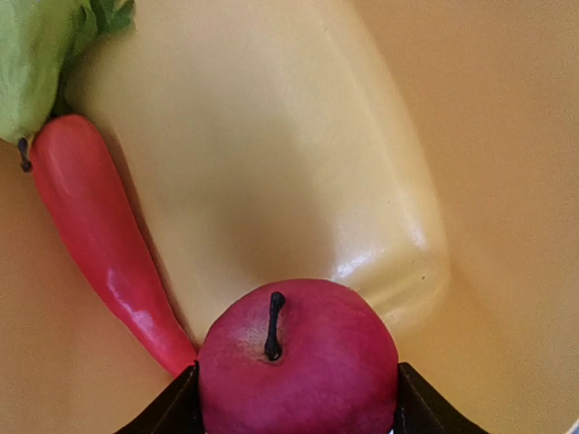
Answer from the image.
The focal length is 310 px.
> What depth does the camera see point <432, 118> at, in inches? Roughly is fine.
It's about 5 in away.
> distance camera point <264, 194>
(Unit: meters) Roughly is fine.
0.15 m or so.
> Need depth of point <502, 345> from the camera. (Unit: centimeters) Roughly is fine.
Around 11 cm.
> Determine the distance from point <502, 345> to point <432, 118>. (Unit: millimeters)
They're about 106 mm apart.
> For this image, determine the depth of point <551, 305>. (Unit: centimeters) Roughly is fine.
Approximately 8 cm.
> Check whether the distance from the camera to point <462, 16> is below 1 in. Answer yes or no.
no
